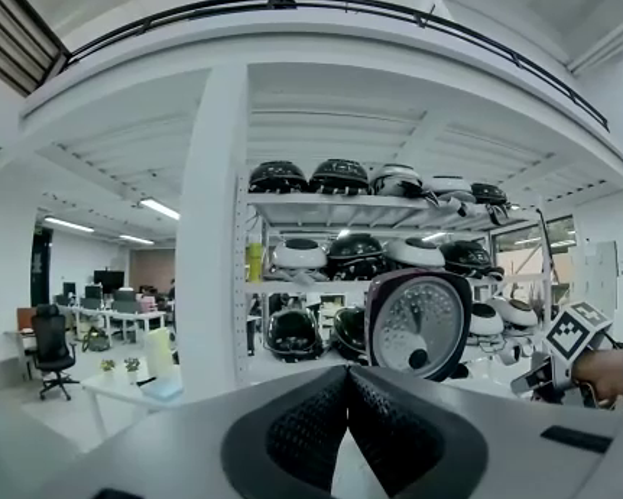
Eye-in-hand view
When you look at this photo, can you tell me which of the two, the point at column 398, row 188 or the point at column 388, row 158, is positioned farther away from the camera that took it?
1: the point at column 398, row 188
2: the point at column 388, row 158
2
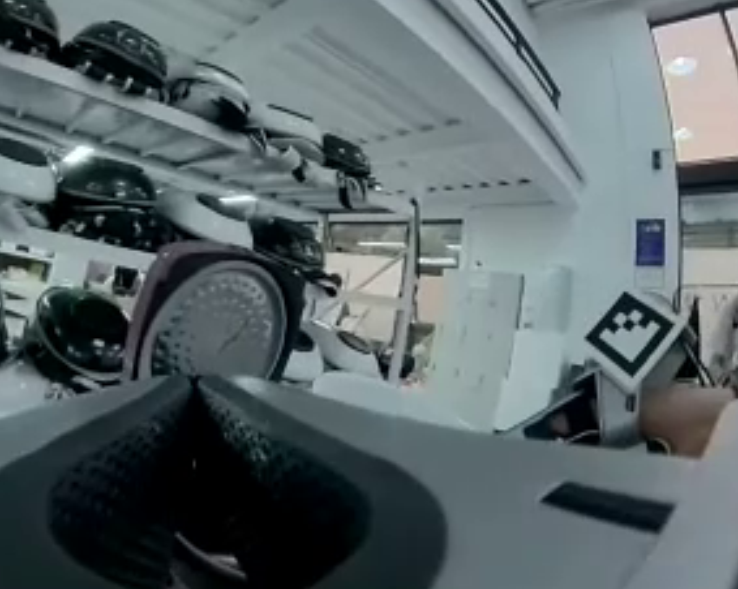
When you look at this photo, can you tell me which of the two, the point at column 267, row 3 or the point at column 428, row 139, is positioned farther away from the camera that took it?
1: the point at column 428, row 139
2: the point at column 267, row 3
1
